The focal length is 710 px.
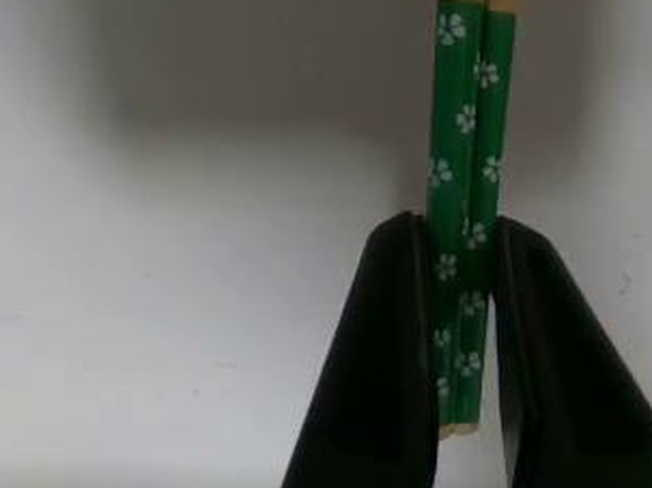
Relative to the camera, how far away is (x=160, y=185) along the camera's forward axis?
153 mm

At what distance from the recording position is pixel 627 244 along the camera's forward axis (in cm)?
14.9

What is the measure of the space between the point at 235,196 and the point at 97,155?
0.094 feet

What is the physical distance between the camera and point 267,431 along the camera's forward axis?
0.579 ft

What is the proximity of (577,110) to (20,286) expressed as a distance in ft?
0.41

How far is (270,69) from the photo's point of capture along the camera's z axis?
0.14 metres

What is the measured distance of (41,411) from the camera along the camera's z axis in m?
0.18

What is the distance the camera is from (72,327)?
0.17 metres

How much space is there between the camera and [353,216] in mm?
152

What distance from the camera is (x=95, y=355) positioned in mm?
171

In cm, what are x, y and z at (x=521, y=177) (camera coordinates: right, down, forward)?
(4.1, -1.4, 14.6)

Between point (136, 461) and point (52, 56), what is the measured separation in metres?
0.10

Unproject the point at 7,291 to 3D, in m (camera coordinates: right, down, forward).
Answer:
(-0.070, 0.011, 0.165)

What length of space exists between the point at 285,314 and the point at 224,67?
56mm
